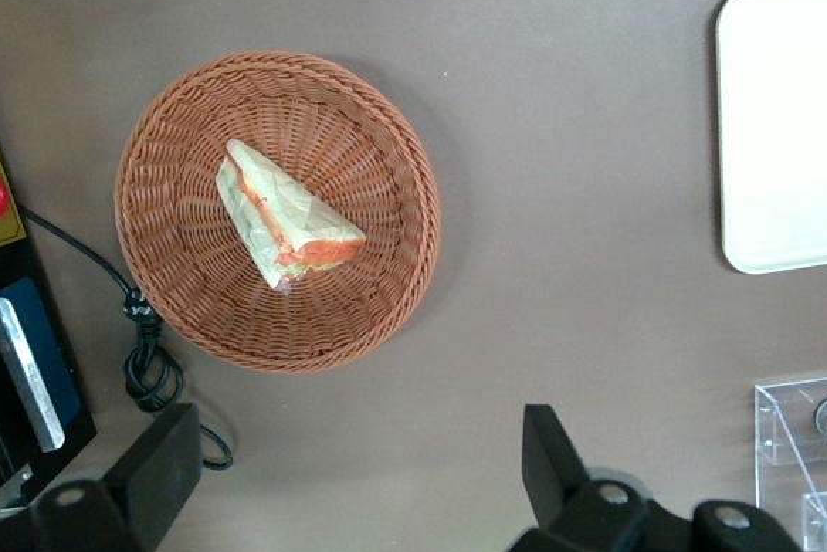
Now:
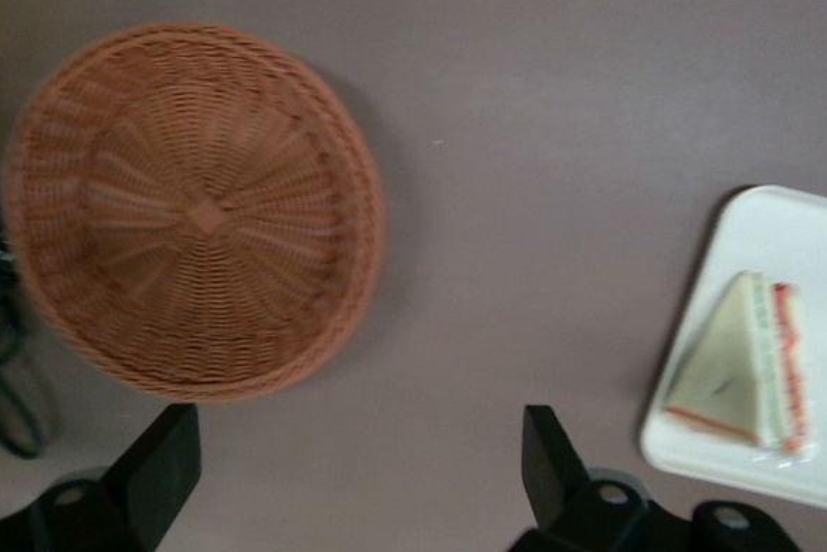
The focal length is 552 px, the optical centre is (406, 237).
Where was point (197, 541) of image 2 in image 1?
[383, 486]
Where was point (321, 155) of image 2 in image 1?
[355, 124]
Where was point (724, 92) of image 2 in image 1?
out of view
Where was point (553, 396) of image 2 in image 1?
[630, 250]
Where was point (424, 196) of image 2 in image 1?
[452, 124]
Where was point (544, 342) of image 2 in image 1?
[604, 206]
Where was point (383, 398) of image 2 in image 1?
[487, 308]
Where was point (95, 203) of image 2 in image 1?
[194, 241]
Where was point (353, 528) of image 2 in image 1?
[506, 428]
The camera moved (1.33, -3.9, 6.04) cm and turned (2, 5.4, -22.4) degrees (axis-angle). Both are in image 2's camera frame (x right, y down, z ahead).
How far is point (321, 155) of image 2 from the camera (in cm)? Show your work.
In image 1: (355, 124)
Lens distortion: small
With the camera's turn undone = (355, 124) rotated by (-2, -5.4, 22.4) degrees = (347, 122)
Shift in y = 122 - 155 = -33 px
Pixels from centre = 122 - 237 = -115 px
Depth = (focal length × move down - pixels from centre × move ahead) / shift = (552 × (-3.9) - (-115) × 6.04) / (-33) = (-2152.8 - (-694.6)) / (-33) = -1458.2 / (-33) = 44.2 cm
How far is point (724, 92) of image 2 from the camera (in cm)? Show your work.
In image 1: out of view, so can't triangulate
Estimated depth ≈ 43.2 cm
